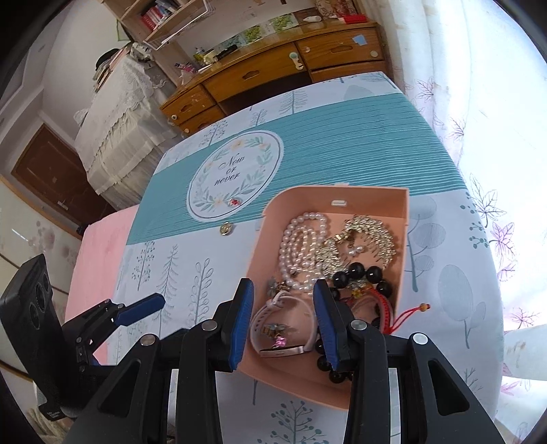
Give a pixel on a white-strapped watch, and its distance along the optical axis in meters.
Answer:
[283, 344], 0.165 meters

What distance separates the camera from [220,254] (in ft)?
0.888

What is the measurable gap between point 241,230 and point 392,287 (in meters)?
0.196

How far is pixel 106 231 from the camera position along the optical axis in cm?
92.9

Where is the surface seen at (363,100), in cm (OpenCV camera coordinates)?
(14.6, -24.1, 29.9)

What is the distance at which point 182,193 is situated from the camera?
1.286ft

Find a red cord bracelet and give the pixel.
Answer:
(407, 314)

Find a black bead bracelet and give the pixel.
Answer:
[374, 274]

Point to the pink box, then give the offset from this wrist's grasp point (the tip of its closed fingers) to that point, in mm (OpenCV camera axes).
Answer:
(373,198), offset (82, -70, 48)

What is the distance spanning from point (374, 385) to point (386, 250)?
14.8 cm

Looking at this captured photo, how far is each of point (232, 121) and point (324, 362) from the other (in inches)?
20.40

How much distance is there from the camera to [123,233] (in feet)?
2.515

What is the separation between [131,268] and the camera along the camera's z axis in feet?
1.212

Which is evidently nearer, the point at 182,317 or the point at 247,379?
the point at 247,379

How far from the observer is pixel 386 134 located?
246mm

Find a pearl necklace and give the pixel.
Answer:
(301, 246)

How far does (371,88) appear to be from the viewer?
1.011 feet

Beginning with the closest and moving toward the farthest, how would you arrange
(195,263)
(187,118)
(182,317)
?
(182,317)
(195,263)
(187,118)

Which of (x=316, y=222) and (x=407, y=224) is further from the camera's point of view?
(x=316, y=222)

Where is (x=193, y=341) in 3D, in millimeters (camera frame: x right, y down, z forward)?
(-33, 40, 67)

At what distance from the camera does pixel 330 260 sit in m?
0.191

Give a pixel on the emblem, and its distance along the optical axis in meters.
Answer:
(236, 178), 0.330 meters

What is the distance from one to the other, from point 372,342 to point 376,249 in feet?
0.432
